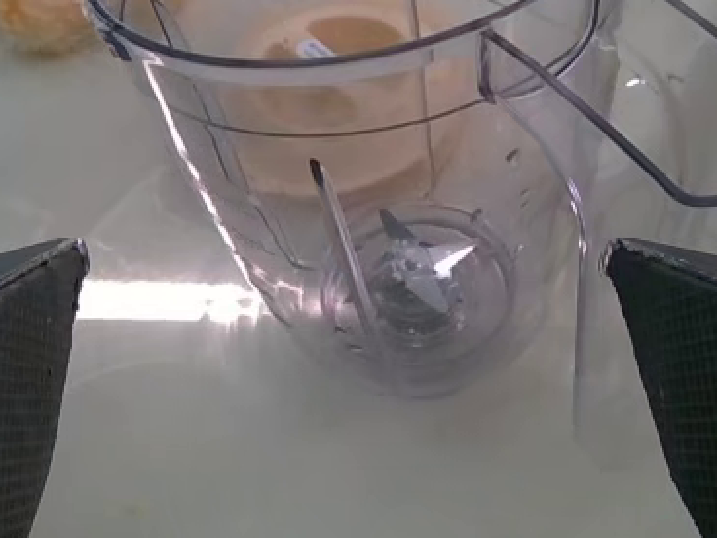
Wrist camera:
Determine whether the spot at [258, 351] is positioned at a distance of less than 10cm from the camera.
No.
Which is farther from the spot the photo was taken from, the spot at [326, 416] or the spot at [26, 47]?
Given the spot at [326, 416] and the spot at [26, 47], the farther one from the lens is the spot at [26, 47].
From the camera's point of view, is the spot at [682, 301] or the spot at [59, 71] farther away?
Between the spot at [682, 301] and the spot at [59, 71], the one that lies farther from the camera is the spot at [59, 71].
